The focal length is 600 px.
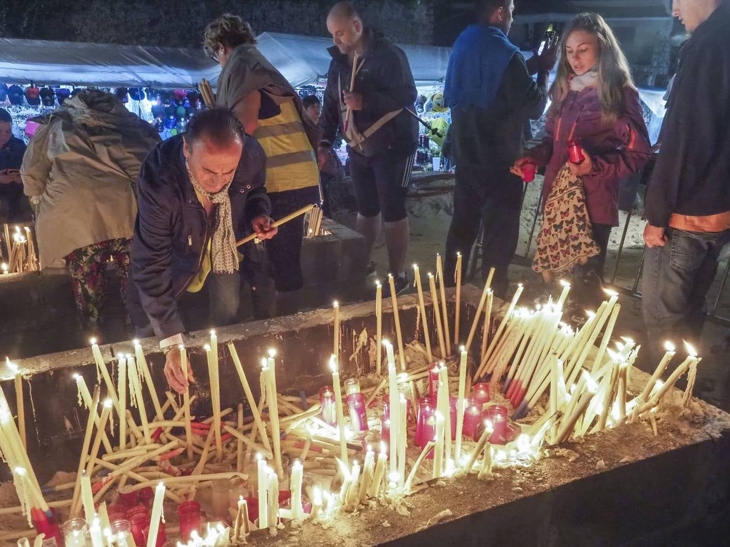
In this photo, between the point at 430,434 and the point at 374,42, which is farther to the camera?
the point at 374,42

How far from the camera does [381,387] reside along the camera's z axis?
3067 millimetres

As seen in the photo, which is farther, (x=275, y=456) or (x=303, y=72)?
(x=303, y=72)

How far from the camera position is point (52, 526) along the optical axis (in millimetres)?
2067

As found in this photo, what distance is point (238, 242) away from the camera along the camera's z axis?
3.14 meters

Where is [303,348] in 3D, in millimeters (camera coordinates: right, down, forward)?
(-312, 379, 3048)

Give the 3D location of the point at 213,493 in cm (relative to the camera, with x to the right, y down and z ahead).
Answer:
(-61, 89, 242)

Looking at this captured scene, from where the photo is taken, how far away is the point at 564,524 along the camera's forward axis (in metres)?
1.85

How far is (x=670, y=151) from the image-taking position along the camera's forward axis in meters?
2.74

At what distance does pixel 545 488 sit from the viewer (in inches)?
70.5

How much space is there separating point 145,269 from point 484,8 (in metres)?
2.87

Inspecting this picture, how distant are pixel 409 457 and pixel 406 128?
2624 mm

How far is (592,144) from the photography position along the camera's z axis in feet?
11.2

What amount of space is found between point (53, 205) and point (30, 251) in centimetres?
133

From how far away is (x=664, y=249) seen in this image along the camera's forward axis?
2923 mm

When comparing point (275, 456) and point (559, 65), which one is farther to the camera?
point (559, 65)

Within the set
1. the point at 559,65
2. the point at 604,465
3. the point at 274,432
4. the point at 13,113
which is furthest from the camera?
the point at 13,113

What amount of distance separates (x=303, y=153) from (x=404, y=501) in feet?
7.69

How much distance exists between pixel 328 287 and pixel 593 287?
2079 mm

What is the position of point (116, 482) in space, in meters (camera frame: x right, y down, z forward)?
(-1.03, 0.87, 2.50)

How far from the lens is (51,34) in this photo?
10507mm

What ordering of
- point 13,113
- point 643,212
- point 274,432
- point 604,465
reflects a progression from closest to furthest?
point 604,465 → point 274,432 → point 643,212 → point 13,113

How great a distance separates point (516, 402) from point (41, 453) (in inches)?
86.5
